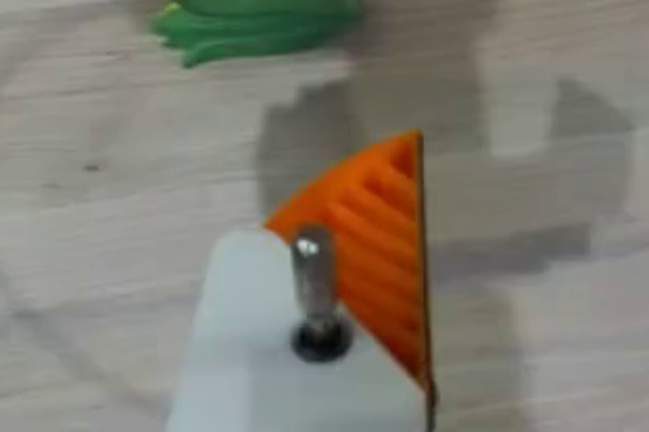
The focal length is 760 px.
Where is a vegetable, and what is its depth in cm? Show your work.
Location: (257, 13)
Edges: (153, 29), (358, 2)
Span in the image = √((358 − 153)² + (29 − 2)²) = 207 px
Actual span ≈ 9.8 cm
Depth = focal length × actual span ÷ span in the image = 760 × 9.8 ÷ 207 = 36.0 cm
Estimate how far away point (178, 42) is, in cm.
36.5
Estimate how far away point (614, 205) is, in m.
0.402
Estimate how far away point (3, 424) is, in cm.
37.0
